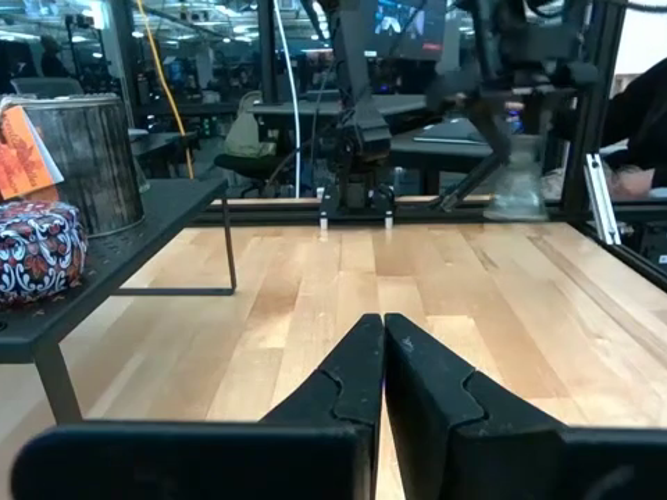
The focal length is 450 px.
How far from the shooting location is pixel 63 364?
214 mm

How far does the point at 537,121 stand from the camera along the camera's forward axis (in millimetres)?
528

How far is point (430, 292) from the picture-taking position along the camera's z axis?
1.744 ft

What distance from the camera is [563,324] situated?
46.0 cm

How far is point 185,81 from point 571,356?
8.669 feet

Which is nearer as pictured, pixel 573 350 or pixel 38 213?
pixel 38 213

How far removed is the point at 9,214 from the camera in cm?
24.0

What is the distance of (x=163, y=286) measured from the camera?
0.558 metres

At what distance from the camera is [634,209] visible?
0.685 metres

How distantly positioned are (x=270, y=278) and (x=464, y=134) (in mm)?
787

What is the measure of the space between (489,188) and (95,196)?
63.5cm

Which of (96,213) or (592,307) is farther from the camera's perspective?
(592,307)

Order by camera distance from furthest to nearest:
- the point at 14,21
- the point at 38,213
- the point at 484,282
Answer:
1. the point at 14,21
2. the point at 484,282
3. the point at 38,213

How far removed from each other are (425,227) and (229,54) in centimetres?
223.3

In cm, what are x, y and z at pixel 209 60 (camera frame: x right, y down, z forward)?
(-70.8, -108.0, 256.6)

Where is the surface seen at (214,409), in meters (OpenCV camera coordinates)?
(-0.094, 0.126, 0.355)

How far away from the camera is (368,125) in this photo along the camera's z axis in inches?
26.84
